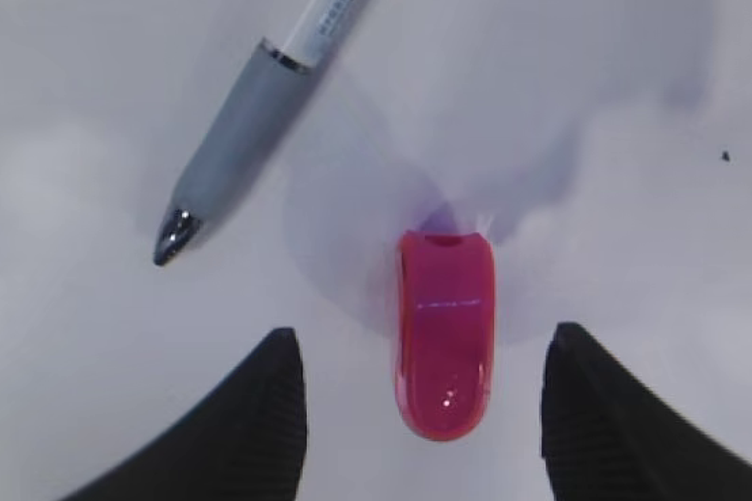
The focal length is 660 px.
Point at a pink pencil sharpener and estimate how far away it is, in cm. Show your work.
Location: (445, 331)
Edges: (442, 440), (448, 235)
Size in the image = √((448 - 442)² + (440 - 235)²) = 205 px
Physical size ≈ 4.1 cm
Distance from the camera = focal length · physical size / size in the image = 660 · 4.1 / 205 = 13.2 cm
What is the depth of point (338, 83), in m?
0.146
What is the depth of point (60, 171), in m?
0.149
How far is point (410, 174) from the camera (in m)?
0.154
